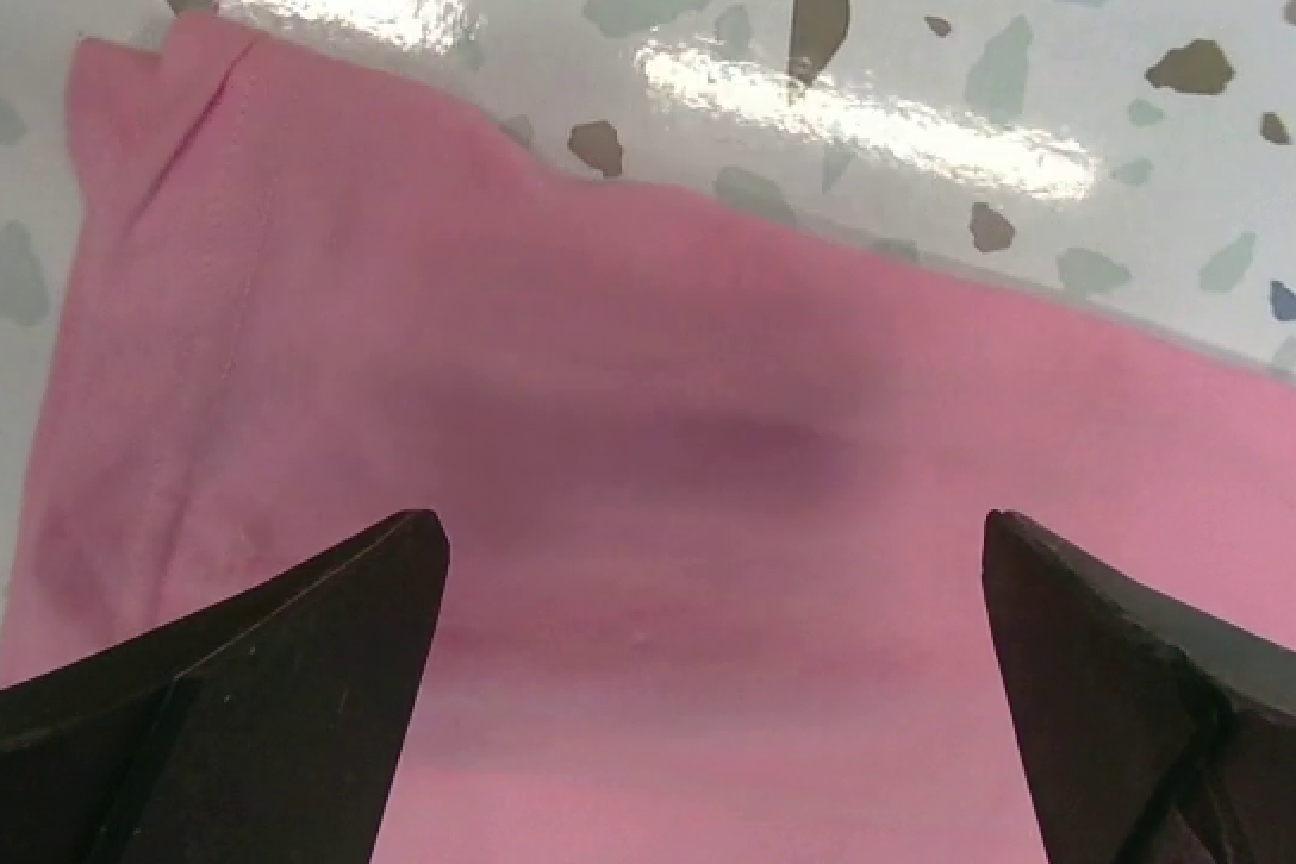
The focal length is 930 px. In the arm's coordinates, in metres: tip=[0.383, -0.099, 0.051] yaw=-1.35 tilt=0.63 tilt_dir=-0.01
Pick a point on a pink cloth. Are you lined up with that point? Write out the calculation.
Pink cloth: pixel (711, 441)
Where the gripper would land if lowered straight down: (684, 456)
Offset right in the image ≈ 0.006 m
Offset up in the image ≈ 0.003 m
Image right, in the arm's axes = (cos(yaw), sin(yaw)) = (cos(-1.35), sin(-1.35)) = (0.219, -0.976)
Image up, in the arm's axes = (-sin(yaw), cos(yaw)) = (0.976, 0.219)
Move = offset right · image right + offset up · image up = 0.006 · (0.219, -0.976) + 0.003 · (0.976, 0.219) = (0.004, -0.005) m
Target = tip + move = (0.383, -0.099) + (0.004, -0.005) = (0.387, -0.104) m
Length of the move = √(0.004² + (-0.005)²) = 0.006 m
Lined up (within 0.02 m)? 0.006 < 0.02, so yes
